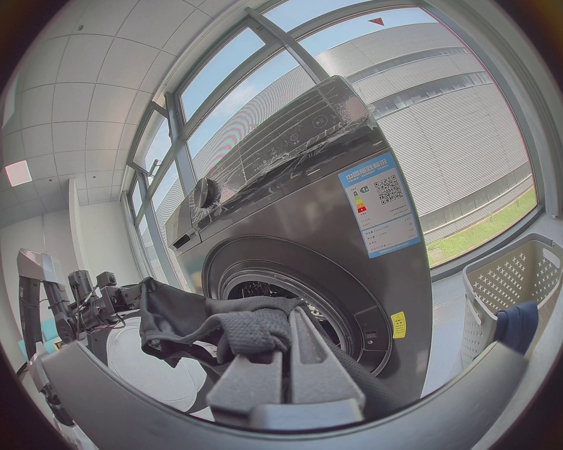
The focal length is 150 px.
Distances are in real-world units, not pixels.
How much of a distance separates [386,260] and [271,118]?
0.801ft

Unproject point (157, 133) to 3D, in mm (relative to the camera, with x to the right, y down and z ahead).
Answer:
(-2007, -1468, 1780)

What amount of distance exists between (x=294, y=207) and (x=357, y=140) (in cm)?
11.3

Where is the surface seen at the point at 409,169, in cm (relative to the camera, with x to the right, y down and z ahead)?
(72.1, -31.2, 67.9)

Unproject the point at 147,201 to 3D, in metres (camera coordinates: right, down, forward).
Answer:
(-2.391, -0.408, 2.142)

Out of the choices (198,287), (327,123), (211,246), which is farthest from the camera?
(198,287)

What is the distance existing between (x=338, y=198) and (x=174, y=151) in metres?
1.87

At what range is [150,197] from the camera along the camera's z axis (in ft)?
6.91

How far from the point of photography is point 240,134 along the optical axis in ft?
3.78

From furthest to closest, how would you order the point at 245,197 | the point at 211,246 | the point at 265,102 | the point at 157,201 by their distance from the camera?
the point at 157,201
the point at 265,102
the point at 211,246
the point at 245,197

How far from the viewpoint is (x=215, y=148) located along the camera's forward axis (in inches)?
50.97

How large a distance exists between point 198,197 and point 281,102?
1.10 metres

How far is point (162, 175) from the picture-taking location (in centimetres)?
178.4

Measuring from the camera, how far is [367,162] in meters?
0.15

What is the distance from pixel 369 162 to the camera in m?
0.15

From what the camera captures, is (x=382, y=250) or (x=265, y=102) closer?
(x=382, y=250)

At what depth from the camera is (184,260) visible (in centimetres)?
39.2

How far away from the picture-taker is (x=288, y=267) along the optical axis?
23.8 cm

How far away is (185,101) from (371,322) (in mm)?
2467

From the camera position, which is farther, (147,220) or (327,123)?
(147,220)

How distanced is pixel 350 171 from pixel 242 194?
0.508 feet

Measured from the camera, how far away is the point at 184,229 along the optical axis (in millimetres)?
333

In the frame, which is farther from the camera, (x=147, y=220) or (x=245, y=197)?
(x=147, y=220)
